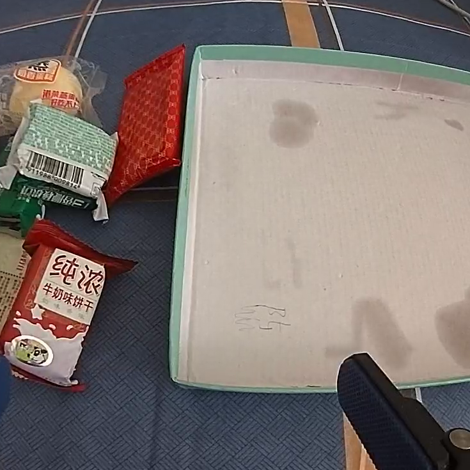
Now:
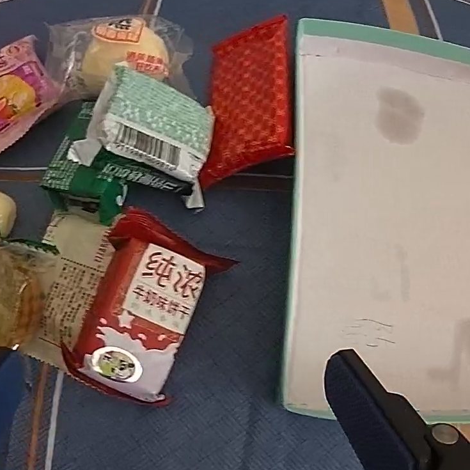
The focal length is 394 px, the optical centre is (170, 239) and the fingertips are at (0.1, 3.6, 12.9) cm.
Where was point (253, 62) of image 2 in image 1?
[153, 90]
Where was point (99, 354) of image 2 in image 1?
[16, 342]
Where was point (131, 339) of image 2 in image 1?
[43, 328]
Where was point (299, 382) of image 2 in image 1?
[197, 364]
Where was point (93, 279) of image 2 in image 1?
[16, 284]
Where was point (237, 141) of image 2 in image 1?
[135, 159]
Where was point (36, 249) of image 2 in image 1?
out of view
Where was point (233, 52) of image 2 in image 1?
[140, 83]
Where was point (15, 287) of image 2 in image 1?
out of view
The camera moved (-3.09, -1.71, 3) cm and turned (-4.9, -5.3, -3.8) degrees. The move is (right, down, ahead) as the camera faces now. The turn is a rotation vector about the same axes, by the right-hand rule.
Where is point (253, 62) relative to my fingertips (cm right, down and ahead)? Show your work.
Match in image 1: (153, 90)
Lens distortion: too large to triangulate
Estimated depth ≈ 21.7 cm
Right of the camera ≈ 5.0 cm
Down from the camera ≈ -10.7 cm
Offset = (right, down, depth) - fingertips = (5.0, -10.7, 21.7) - (0.1, 3.6, 12.9) = (4.9, -14.3, 8.8) cm
Between the fingers? no
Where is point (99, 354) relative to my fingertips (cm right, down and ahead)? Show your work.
Match in image 1: (16, 342)
Lens distortion: noticeable, but triangulation still works here
With the camera's turn undone = (16, 342) rotated by (4.9, 5.3, 3.8) degrees = (54, 295)
Parallax in y = 295 - 354 = -59 px
Pixels from centre = 295 - 239 = 56 px
Depth = (focal length · move down - pixels from centre · move ahead) / parallax = (394 · (-1.71) - 56 · 3) / (-59) = (-673.74 - 168) / (-59) = -841.74 / (-59) = 14.3 cm
Right of the camera ≈ -2.7 cm
Down from the camera ≈ 4.4 cm
Offset = (right, down, depth) - fingertips = (-2.7, 4.4, 14.3) - (0.1, 3.6, 12.9) = (-2.8, 0.8, 1.4) cm
Between the fingers? maybe
